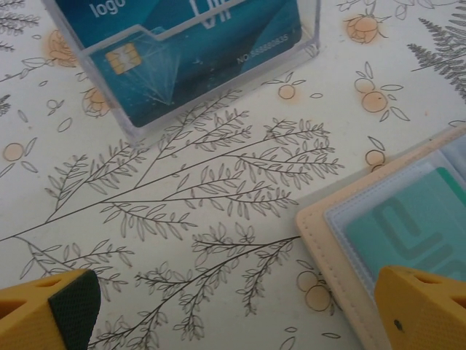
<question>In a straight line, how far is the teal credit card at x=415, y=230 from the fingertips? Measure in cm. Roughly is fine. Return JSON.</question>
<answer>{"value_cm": 8}</answer>
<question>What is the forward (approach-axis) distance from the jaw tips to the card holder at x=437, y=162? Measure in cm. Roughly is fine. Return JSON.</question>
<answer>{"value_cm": 5}</answer>
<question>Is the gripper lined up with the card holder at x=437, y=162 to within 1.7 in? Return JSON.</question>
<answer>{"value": false}</answer>
